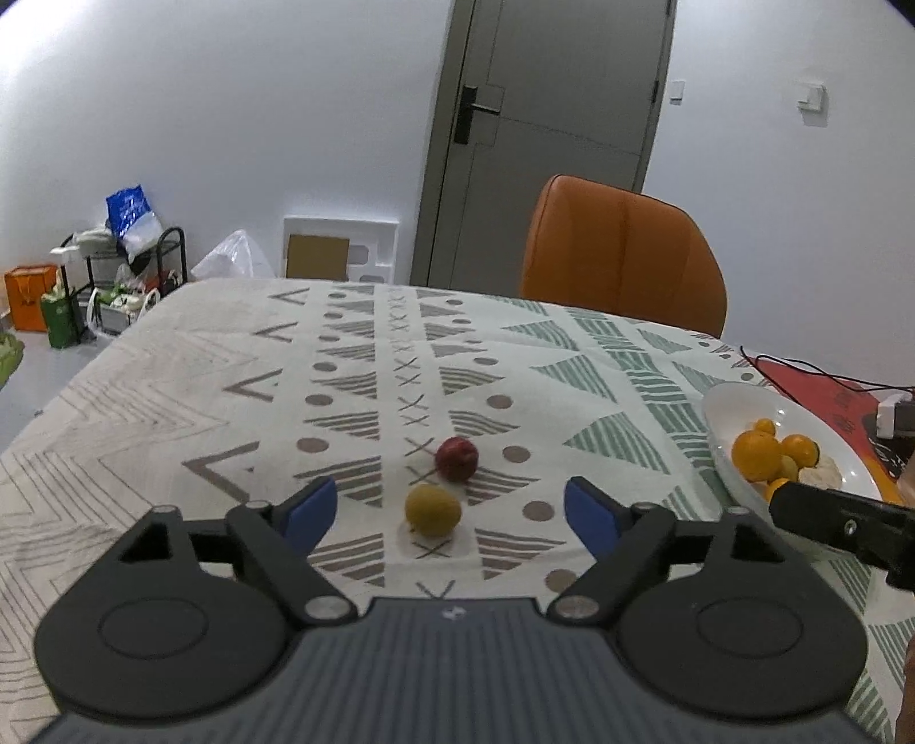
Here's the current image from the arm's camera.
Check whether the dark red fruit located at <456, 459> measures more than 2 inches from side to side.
no
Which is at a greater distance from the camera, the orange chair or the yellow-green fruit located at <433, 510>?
the orange chair
